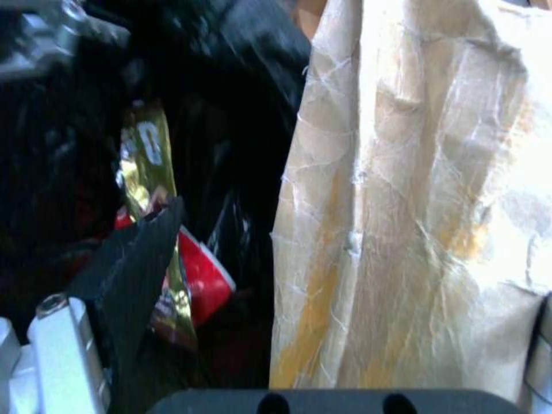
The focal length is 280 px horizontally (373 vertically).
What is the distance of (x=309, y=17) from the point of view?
0.668 meters

